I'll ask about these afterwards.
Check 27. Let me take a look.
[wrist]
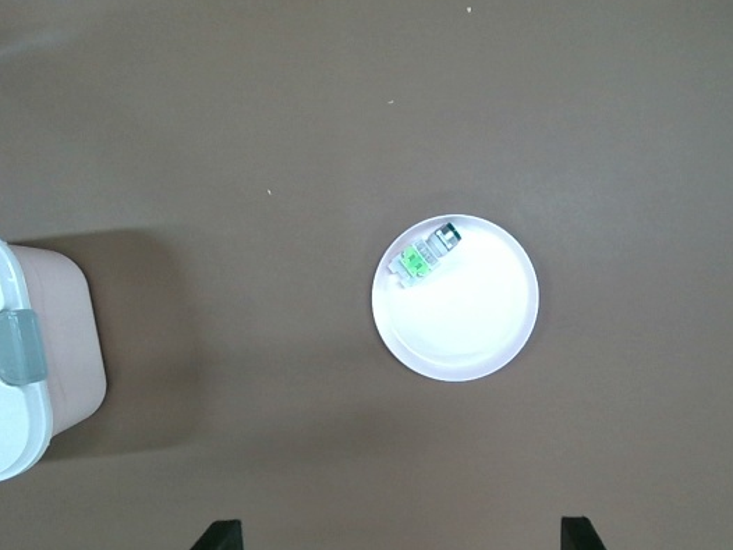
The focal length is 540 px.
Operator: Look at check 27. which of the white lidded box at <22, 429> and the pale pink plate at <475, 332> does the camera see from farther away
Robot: the pale pink plate
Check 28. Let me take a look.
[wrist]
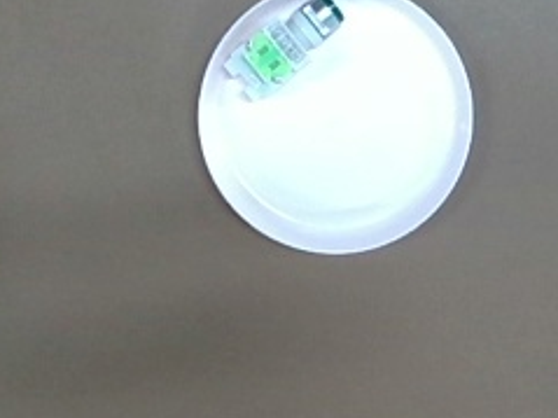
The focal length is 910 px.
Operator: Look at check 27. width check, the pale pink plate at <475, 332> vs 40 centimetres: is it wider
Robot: no
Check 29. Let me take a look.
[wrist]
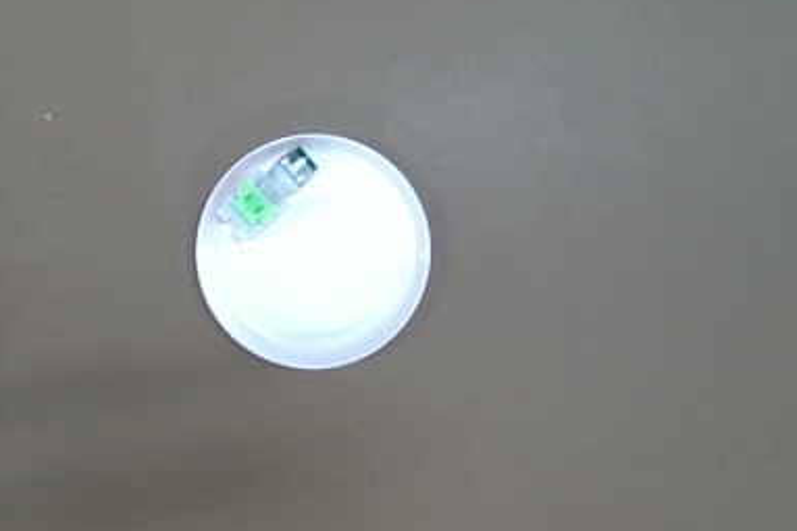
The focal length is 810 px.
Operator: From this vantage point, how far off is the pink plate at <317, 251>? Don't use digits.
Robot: sixty-five centimetres
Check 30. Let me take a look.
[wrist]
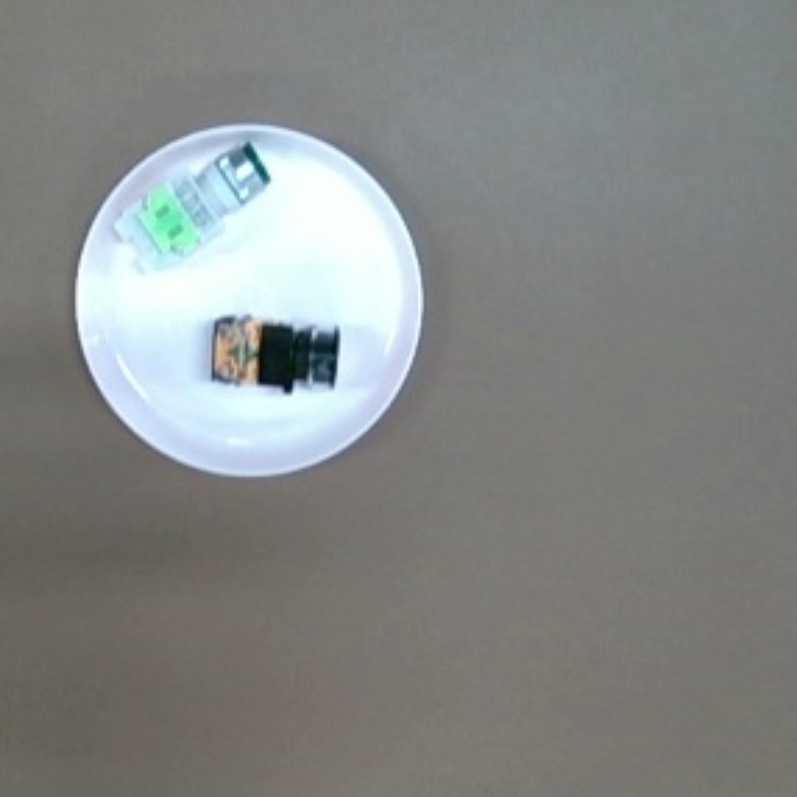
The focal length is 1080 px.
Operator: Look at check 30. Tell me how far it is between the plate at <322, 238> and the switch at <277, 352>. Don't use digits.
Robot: seven centimetres
